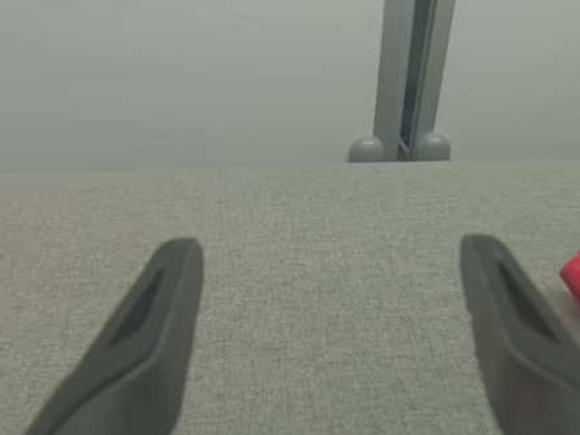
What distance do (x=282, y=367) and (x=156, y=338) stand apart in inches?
7.13

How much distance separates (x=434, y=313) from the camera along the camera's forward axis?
0.281 meters

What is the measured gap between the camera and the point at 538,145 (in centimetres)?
71.9

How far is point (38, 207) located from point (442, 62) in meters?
0.449

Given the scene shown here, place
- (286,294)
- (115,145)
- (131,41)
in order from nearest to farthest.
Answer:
(286,294)
(131,41)
(115,145)

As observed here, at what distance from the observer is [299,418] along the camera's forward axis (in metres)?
0.236

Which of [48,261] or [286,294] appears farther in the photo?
[48,261]

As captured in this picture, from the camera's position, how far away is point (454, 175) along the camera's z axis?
404 mm

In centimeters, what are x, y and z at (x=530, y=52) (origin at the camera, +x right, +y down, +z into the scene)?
(25.4, -17.5, 65.8)

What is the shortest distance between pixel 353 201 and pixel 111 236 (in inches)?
5.26

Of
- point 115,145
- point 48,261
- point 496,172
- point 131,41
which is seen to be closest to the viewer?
point 48,261

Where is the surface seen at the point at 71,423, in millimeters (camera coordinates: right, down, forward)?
(-24, 23, 73)

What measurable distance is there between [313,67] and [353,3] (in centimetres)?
7.6

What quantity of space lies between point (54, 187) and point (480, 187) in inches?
10.05

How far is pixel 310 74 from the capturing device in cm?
65.9

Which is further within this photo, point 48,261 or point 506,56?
point 506,56

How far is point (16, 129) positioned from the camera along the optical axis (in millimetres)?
686

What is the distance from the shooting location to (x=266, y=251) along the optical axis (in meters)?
0.326

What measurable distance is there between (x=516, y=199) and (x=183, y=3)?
1.263ft

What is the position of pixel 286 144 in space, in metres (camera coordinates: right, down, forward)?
(-0.002, -0.080, 0.704)

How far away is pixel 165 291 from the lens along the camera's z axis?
0.088 metres

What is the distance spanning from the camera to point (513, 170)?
41.2cm
